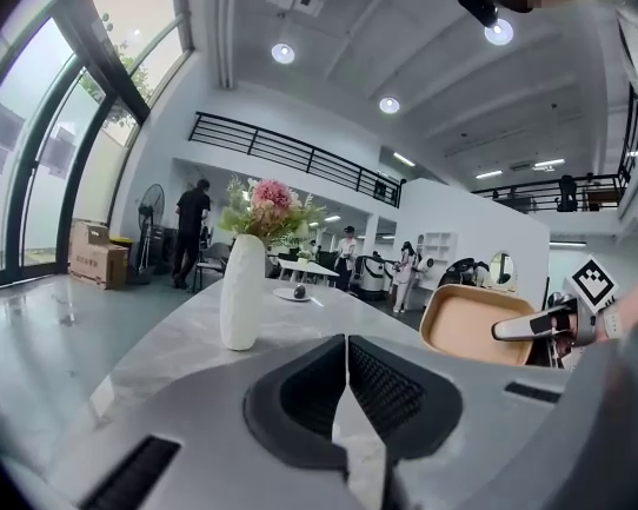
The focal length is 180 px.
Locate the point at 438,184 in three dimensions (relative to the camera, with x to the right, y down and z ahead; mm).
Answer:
(2981, -1803, 3694)

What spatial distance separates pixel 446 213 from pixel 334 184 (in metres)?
2.850

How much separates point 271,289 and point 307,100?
5397 mm

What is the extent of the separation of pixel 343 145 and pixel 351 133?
55.2 cm

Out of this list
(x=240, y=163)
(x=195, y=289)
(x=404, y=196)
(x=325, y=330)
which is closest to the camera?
(x=325, y=330)

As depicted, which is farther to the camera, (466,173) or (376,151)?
(466,173)

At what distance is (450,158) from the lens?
18.663ft

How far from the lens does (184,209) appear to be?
7.679ft

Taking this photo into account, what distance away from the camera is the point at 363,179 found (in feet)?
16.173

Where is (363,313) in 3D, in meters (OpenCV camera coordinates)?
(0.167, 0.229, 0.652)

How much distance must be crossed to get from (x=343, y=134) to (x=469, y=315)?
558.7cm

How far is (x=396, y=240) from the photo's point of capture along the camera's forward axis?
4883 mm

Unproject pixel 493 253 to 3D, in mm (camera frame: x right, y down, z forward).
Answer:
(3262, -2, 2418)

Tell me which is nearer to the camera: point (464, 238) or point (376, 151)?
point (464, 238)

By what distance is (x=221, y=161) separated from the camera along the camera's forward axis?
136.75 inches

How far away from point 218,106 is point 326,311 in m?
5.387

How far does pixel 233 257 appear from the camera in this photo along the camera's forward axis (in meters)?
0.286

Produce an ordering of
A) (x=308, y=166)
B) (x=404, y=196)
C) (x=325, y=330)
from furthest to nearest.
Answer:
1. (x=404, y=196)
2. (x=308, y=166)
3. (x=325, y=330)

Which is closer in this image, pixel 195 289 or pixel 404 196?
pixel 195 289

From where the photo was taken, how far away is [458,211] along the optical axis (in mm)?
3160

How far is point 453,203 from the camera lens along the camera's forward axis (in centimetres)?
327.3

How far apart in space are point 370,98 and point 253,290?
21.887 ft

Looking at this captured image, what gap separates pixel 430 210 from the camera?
386.4 cm
